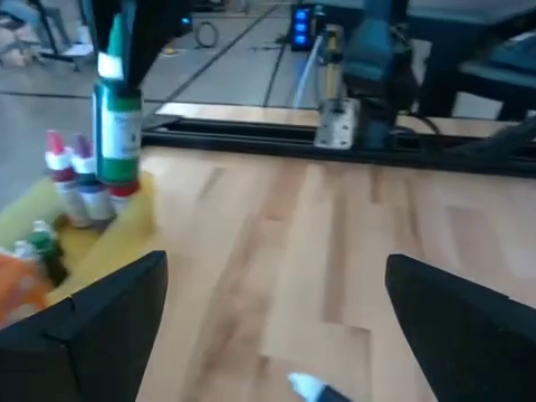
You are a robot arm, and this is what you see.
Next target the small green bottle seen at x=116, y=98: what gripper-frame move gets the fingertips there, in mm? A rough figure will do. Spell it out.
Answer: One hundred three millimetres to the left, thirty-eight millimetres up, one hundred seventy-one millimetres forward
